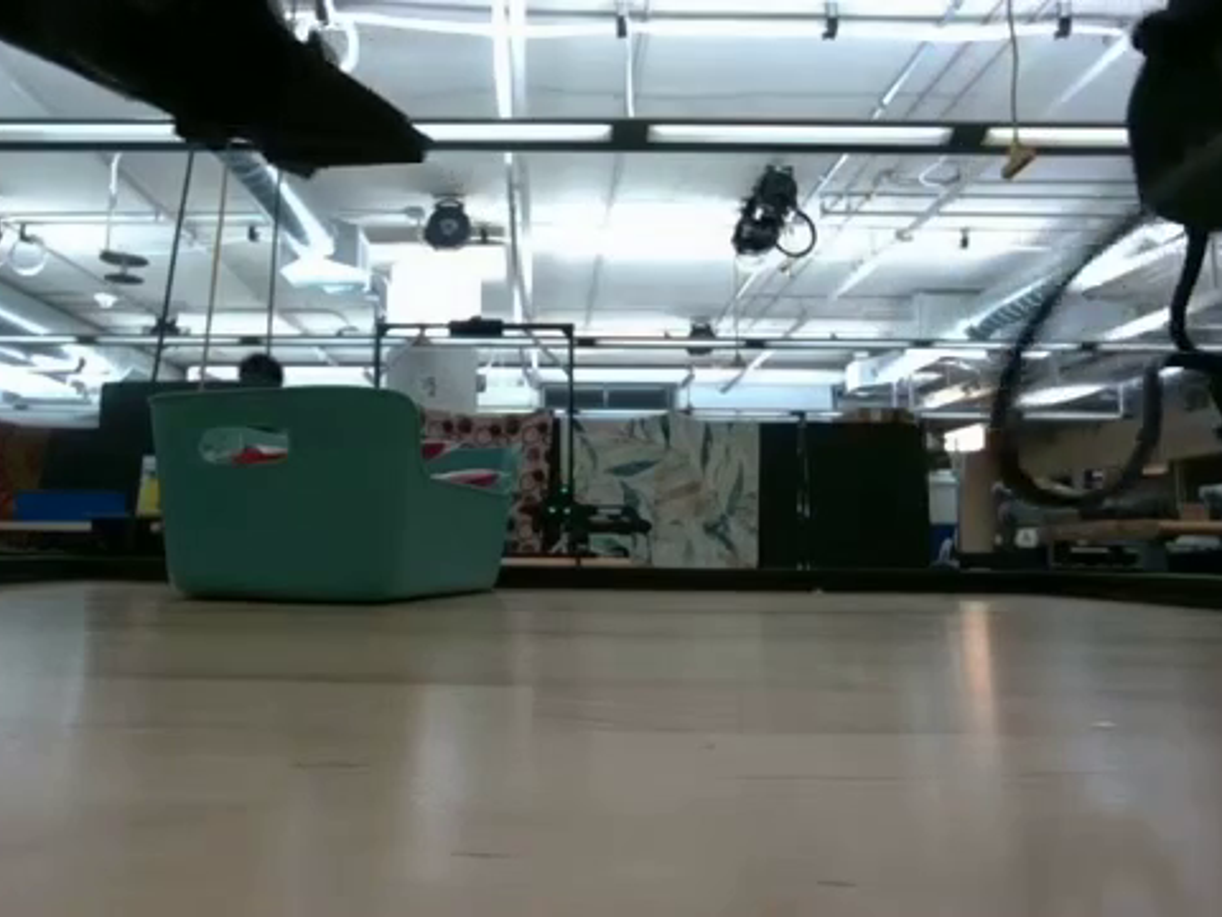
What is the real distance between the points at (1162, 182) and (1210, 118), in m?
0.020
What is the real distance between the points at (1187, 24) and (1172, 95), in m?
0.020
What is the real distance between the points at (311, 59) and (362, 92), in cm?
2.1
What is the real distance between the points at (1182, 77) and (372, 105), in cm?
26.5
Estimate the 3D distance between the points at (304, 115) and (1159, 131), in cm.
28.6
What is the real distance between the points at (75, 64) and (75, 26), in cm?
1.1
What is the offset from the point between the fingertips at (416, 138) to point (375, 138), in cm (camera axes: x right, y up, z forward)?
-1.3, -0.7, -1.7
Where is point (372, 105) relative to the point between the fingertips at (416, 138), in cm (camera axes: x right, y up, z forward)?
-1.4, 0.5, -2.0
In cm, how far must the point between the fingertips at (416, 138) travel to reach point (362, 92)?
2.9
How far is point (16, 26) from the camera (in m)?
0.333
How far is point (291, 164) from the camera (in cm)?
37.3
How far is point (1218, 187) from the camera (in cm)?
24.4
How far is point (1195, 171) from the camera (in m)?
0.249
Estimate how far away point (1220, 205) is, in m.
0.244
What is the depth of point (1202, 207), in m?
0.248
